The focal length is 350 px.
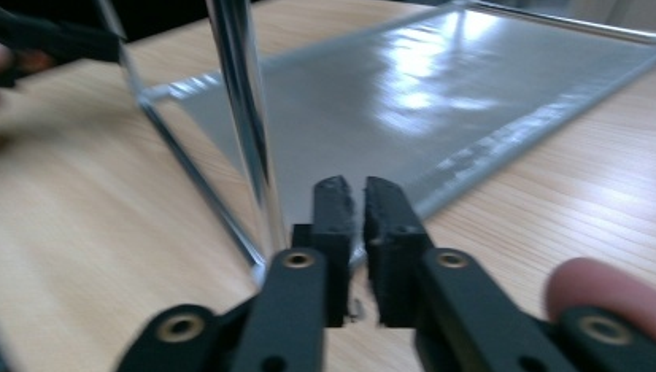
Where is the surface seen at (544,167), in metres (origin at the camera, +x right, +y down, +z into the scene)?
(0.142, -0.012, 0.226)

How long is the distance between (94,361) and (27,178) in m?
0.17

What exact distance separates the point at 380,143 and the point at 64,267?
0.21 meters

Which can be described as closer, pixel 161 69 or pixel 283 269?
pixel 283 269

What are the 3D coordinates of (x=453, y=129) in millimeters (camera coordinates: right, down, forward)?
(96, -43, 265)

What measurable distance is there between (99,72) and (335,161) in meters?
0.33

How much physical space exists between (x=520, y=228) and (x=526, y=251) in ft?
0.05

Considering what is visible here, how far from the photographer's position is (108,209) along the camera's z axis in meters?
0.22

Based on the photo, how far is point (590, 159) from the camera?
9.04 inches

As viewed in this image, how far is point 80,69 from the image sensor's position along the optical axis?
0.40 metres

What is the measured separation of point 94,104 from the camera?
330mm

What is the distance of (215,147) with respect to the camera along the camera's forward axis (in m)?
0.26

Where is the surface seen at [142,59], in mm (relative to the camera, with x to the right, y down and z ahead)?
(-226, -153, 416)

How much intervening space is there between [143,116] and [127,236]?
0.488 ft

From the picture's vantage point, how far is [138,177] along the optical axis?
240 millimetres

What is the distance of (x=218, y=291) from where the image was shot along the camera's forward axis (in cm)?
16.7

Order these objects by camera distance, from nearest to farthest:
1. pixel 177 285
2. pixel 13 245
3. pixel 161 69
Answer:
pixel 177 285 < pixel 13 245 < pixel 161 69

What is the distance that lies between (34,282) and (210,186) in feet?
0.34

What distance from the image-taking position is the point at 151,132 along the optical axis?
0.28 m

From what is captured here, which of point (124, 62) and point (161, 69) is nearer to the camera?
point (124, 62)

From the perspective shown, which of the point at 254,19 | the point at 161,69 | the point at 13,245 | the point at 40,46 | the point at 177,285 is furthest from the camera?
the point at 254,19

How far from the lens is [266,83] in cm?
34.5

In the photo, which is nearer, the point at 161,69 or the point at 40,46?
the point at 40,46
